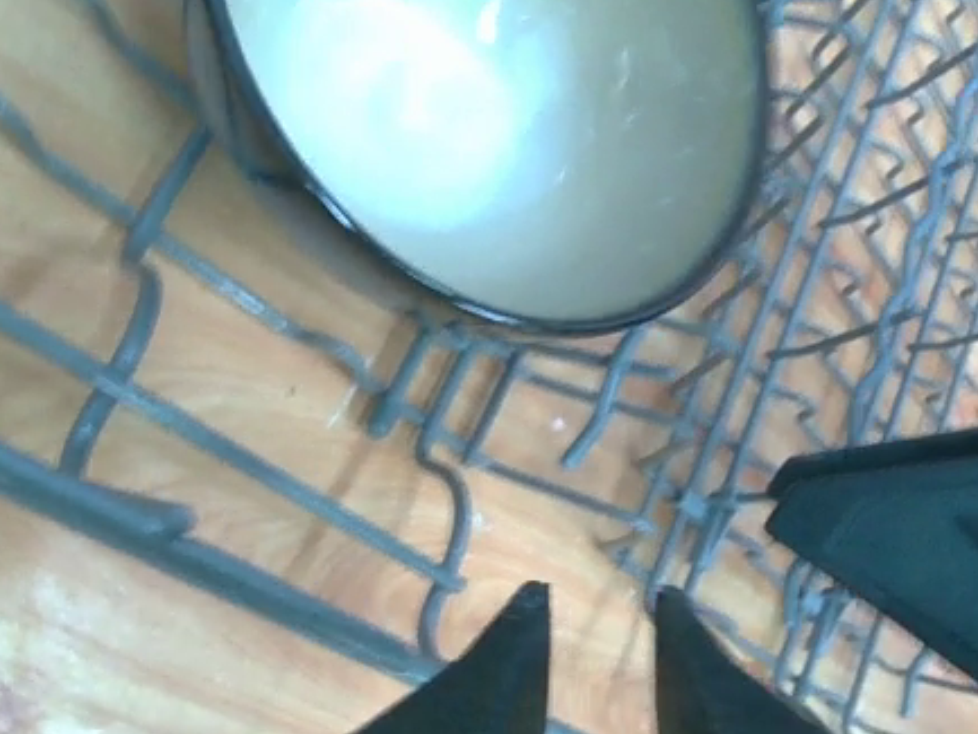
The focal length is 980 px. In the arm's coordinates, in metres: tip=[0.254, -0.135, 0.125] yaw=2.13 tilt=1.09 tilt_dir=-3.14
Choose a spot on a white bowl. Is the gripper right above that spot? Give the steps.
White bowl: pixel (502, 82)
Going straight down, the gripper lands at: (251, 549)
Gap right in the picture: about 0.031 m
Gap up in the picture: about 0.106 m
Picture right, in the arm's axes = (cos(yaw), sin(yaw)) = (cos(2.13), sin(2.13)) = (-0.531, 0.848)
Picture up, in the arm's axes = (-sin(yaw), cos(yaw)) = (-0.848, -0.531)
Move = gap right * picture right + gap up * picture up = 0.031 * (-0.531, 0.848) + 0.106 * (-0.848, -0.531) = (-0.106, -0.030) m
New position = tip + move = (0.254, -0.135) + (-0.106, -0.030) = (0.148, -0.165) m
Length of the move = sqrt((-0.106)^2 + (-0.030)^2) = 0.110 m
Lined up (within 0.02 m)? 0.110 >= 0.02, so no
